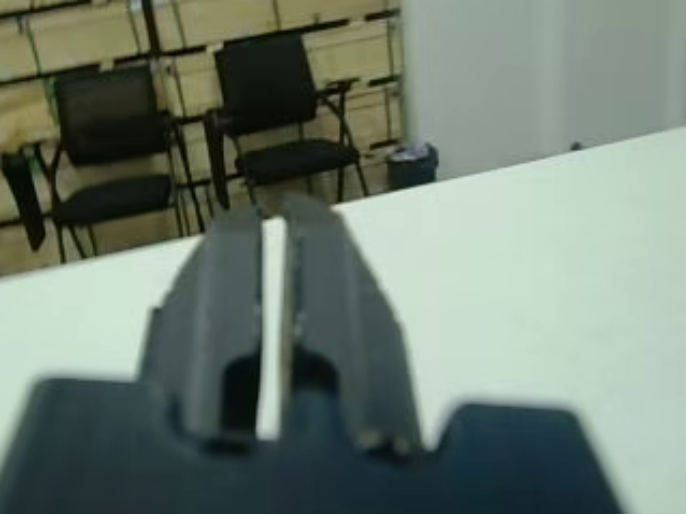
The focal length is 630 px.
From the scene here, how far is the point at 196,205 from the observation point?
2.55 metres

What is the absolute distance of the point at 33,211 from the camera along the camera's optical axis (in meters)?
2.09

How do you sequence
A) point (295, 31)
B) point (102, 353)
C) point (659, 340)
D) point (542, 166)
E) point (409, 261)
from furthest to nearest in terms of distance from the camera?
point (295, 31)
point (542, 166)
point (409, 261)
point (102, 353)
point (659, 340)

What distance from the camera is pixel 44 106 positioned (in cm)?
252.7

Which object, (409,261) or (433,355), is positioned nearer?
(433,355)

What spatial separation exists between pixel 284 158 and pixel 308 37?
1.702ft

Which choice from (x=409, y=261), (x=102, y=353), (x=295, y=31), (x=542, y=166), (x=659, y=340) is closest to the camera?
(x=659, y=340)

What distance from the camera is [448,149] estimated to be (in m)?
2.75

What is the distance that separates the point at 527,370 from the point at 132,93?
2200 mm

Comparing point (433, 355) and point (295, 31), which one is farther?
point (295, 31)

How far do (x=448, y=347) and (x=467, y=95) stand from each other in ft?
7.94

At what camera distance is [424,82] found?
8.692ft

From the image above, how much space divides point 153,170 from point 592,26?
5.885ft

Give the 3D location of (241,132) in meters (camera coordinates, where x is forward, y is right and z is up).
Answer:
(2.396, -0.384, 0.475)

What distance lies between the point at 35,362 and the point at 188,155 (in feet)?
7.06

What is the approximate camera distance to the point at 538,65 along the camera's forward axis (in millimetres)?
2659

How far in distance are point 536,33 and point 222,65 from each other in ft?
4.07

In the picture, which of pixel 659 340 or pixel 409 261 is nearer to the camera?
pixel 659 340

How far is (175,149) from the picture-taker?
8.133 feet

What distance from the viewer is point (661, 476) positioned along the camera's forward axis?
288mm

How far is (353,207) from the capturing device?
2.328 ft

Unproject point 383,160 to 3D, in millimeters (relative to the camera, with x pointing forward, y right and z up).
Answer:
(2815, 173, 420)

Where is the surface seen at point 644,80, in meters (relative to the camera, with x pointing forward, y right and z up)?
(2.695, 1.177, 0.695)
